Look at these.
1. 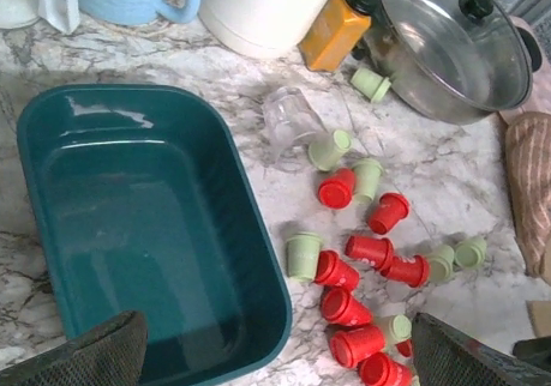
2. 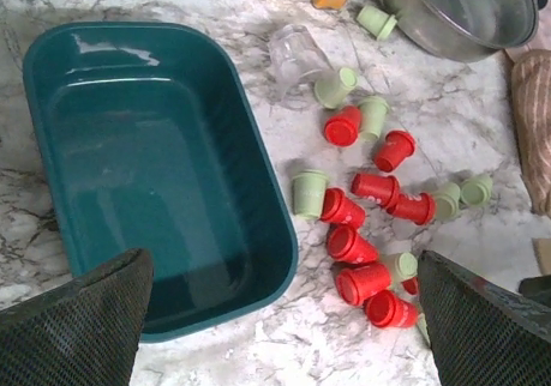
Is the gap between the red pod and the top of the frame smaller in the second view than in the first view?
yes
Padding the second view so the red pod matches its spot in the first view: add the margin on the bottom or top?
top
